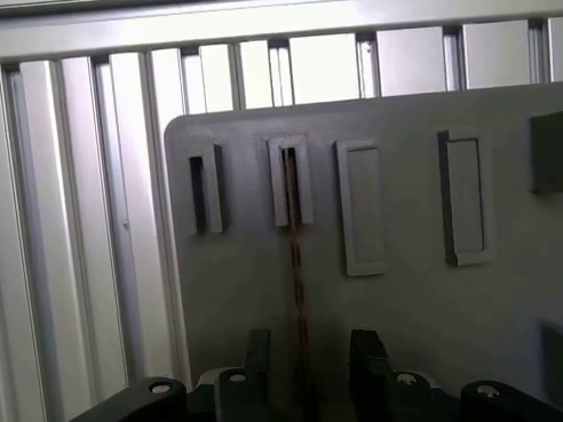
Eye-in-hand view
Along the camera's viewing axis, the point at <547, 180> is 0.192 m out.
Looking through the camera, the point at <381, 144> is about 0.196 m away.
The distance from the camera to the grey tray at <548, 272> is 0.206 m.
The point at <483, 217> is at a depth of 0.193 m.
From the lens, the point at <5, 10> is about 0.192 m away.
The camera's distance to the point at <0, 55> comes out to 0.194 m.
